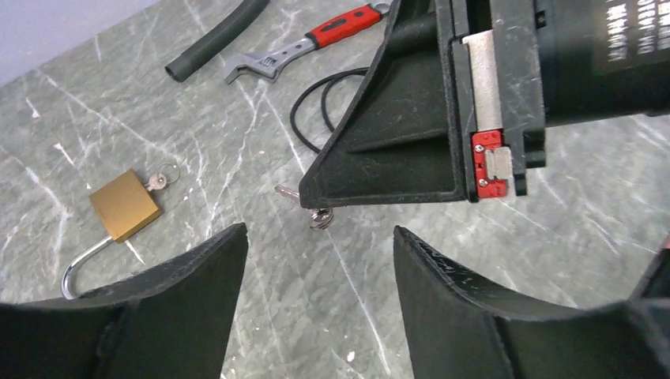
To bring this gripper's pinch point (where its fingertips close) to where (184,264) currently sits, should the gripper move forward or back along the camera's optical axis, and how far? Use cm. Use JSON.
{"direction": "back", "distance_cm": 5.3}

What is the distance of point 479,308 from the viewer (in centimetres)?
6.4

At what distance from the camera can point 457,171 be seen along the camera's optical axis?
109 mm

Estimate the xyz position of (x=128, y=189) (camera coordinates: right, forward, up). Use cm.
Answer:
(-21.1, 34.7, 0.2)

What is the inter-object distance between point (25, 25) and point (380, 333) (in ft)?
1.916

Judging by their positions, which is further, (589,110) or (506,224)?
(506,224)

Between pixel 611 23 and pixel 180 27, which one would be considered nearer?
pixel 611 23

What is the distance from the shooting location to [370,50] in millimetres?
447

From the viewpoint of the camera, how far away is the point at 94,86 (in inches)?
17.74

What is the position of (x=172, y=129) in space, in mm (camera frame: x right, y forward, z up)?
(-192, 405, 74)

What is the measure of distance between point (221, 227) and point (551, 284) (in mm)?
306

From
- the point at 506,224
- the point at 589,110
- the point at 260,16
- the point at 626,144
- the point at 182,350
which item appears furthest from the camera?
the point at 260,16

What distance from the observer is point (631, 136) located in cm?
35.8

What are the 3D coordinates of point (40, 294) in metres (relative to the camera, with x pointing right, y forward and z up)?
(-0.276, 0.317, -0.096)

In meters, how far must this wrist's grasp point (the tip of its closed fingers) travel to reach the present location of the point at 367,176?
0.032

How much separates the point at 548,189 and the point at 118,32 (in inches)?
23.92

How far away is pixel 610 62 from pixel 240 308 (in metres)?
0.294

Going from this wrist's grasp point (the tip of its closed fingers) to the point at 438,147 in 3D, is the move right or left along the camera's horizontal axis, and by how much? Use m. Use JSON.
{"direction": "right", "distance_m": 0.045}

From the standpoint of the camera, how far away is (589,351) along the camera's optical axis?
1.56 inches

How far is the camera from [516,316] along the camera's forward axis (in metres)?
0.051

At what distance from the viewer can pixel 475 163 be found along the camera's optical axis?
0.103m

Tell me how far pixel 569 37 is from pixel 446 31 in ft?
0.112

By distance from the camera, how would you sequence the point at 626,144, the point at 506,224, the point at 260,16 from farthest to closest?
the point at 260,16, the point at 626,144, the point at 506,224

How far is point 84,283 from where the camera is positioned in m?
0.319

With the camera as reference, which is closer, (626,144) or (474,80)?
(474,80)

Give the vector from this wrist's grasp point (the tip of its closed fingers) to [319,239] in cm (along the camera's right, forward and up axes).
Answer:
(-0.8, 17.6, -2.8)
